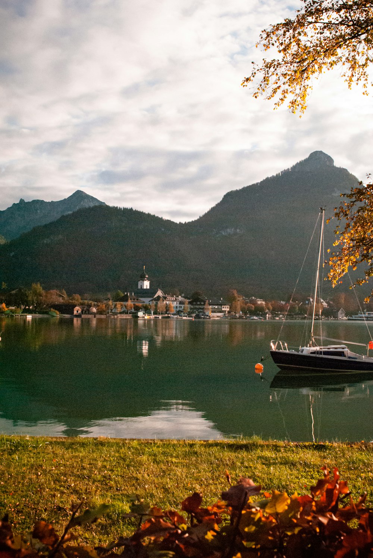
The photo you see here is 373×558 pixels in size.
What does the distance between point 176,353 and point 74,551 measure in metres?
36.3

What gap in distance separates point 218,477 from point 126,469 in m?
1.44

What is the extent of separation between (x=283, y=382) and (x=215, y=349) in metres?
17.8

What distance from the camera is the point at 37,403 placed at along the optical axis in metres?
16.7

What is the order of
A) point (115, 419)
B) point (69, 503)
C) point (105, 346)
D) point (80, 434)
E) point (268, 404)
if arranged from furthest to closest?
point (105, 346) → point (268, 404) → point (115, 419) → point (80, 434) → point (69, 503)

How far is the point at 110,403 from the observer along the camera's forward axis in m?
17.0

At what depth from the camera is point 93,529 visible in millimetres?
4242

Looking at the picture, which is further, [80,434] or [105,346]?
[105,346]

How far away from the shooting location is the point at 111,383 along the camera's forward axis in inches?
855

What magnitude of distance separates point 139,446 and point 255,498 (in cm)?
447

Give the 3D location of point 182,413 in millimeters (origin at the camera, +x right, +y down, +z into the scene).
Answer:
(-153, 4783, 15508)

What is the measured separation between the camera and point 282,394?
20266mm

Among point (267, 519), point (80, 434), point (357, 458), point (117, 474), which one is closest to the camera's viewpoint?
point (267, 519)

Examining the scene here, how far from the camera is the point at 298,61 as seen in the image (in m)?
8.05

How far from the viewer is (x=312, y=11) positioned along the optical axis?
7.66 m

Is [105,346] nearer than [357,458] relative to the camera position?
No

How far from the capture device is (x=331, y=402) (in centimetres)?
1909

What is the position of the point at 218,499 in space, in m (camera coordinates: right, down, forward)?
(0.36, 2.49, 4.93)

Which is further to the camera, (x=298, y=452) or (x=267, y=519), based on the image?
(x=298, y=452)

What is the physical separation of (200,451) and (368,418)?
33.0 feet

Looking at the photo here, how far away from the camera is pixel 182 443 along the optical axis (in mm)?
8820

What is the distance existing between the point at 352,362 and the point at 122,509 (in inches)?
1000

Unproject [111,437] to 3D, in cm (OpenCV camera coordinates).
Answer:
(-201, 425, 1173)
